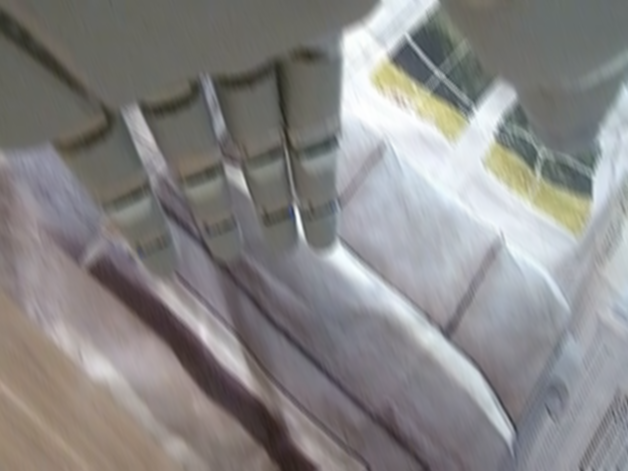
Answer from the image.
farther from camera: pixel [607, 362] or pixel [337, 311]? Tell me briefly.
Pixel [607, 362] is more distant.
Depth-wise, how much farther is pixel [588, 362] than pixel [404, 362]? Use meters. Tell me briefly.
About 0.14 m.
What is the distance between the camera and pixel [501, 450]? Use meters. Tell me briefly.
Estimated at 0.60 m.
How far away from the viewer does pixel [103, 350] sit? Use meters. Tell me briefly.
The camera is 0.57 m from pixel [103, 350].
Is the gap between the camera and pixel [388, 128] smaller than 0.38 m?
no
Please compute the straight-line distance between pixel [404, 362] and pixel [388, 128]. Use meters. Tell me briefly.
It's about 0.27 m.
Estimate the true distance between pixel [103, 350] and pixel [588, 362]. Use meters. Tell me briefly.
About 0.66 m.
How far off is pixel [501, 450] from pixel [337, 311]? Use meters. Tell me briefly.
Roughly 0.25 m in a straight line.
